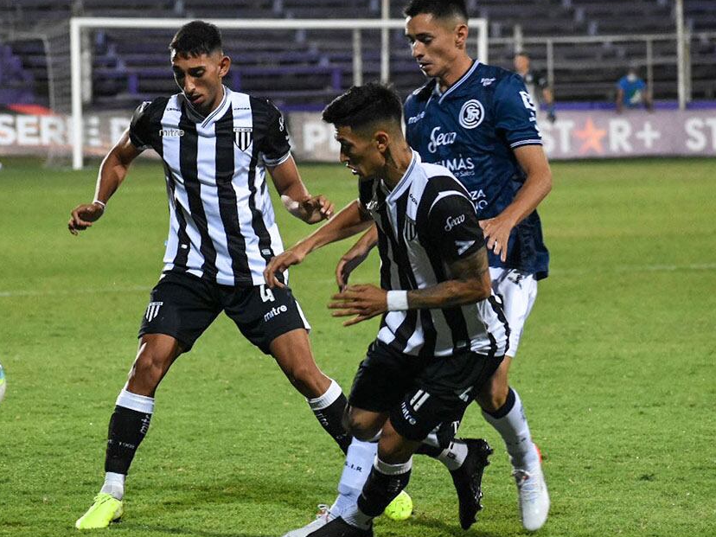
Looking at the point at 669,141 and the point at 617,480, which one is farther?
the point at 669,141

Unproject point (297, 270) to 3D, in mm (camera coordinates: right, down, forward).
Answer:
(-594, 17, 26510)

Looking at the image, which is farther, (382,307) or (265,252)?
(265,252)

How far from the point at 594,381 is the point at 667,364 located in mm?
1090

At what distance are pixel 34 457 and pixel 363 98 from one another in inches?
169

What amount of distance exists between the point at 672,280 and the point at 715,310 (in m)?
3.26

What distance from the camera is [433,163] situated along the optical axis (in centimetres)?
1069

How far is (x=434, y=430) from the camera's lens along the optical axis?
31.5 feet

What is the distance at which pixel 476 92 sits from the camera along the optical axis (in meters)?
10.5

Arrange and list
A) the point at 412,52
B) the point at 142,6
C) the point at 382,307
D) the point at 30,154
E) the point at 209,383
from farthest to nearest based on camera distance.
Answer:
the point at 142,6 > the point at 30,154 > the point at 209,383 > the point at 412,52 > the point at 382,307

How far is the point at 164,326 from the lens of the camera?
10686 millimetres

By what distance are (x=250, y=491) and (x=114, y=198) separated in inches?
1135

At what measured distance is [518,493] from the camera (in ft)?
35.0

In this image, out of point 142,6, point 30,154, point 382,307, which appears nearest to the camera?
point 382,307

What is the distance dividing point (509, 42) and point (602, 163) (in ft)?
25.9

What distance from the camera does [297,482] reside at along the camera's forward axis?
11740 millimetres

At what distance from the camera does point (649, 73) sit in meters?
59.7

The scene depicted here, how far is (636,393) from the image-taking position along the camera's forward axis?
50.1ft

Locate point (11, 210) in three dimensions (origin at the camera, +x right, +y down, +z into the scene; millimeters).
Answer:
(-4659, -780, 36032)

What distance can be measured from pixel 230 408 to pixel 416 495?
11.5 feet

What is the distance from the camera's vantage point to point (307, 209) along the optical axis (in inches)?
432

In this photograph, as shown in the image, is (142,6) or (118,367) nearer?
(118,367)

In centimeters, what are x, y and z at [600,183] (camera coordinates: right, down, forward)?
(397, -139, 4393)
